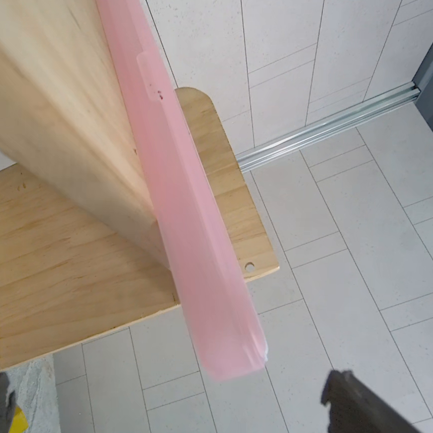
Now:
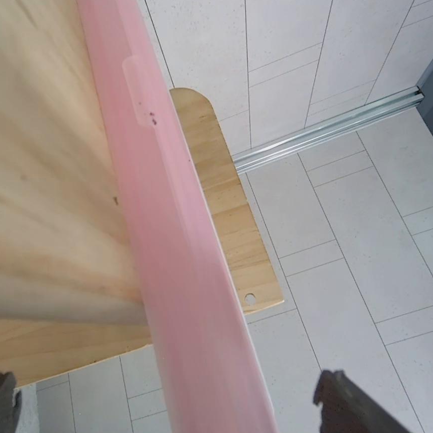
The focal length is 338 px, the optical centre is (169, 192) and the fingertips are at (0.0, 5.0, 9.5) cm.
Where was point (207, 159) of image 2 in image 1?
[209, 148]
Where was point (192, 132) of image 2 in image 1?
[195, 124]
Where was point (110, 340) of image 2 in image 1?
[126, 308]
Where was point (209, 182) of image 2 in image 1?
[211, 168]
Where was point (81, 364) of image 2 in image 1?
[101, 330]
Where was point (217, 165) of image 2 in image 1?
[218, 153]
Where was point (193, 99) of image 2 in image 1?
[195, 96]
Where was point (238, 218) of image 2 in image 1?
[237, 198]
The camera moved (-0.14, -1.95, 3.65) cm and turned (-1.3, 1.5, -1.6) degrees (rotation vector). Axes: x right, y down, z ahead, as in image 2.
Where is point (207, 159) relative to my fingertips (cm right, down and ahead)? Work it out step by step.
In image 1: (209, 148)
Lens distortion: small, but non-square pixels can throw off triangulation
Estimated depth ≈ 28.1 cm
Right of the camera = (x − centre x) × depth ÷ focal length = (207 − 169) × 28.1 ÷ 338 = 3.2 cm
Down from the camera = (y − centre y) × depth ÷ focal length = (159 − 192) × 28.1 ÷ 338 = -2.7 cm
Offset = (right, down, depth) − fingertips = (3.2, -2.7, 28.1) − (0.0, 5.0, 9.5) = (3.2, -7.7, 18.6) cm
Between the fingers? no
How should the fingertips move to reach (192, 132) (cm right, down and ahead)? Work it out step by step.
In image 1: (195, 124)
Lens distortion: small, but non-square pixels can throw off triangulation
Estimated depth ≈ 29.3 cm
Right of the camera ≈ 1.9 cm
Down from the camera ≈ -5.0 cm
Offset = (right, down, depth) − fingertips = (1.9, -5.0, 29.3) − (0.0, 5.0, 9.5) = (1.9, -10.0, 19.8) cm
Between the fingers? no
